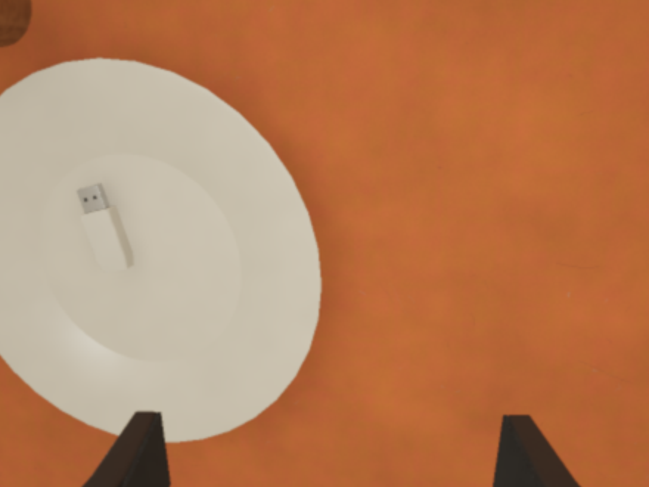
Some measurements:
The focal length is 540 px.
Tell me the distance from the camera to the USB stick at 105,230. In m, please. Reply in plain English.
Looking through the camera, the USB stick at 105,230 is about 0.259m away.
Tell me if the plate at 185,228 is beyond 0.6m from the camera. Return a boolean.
False
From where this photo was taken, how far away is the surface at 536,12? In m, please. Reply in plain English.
The range from the camera to the surface at 536,12 is 0.213m.
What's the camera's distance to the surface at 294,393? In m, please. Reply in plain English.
The depth of the surface at 294,393 is 0.281m.
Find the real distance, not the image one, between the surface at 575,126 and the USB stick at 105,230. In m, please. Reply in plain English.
A string stretched from the surface at 575,126 to the USB stick at 105,230 would measure 0.216m.
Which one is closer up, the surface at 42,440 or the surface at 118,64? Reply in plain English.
Looking at the surface at 42,440 and the surface at 118,64, what sits nearer the lens is the surface at 118,64.
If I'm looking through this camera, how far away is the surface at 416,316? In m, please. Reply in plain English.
Looking through the camera, the surface at 416,316 is about 0.257m away.
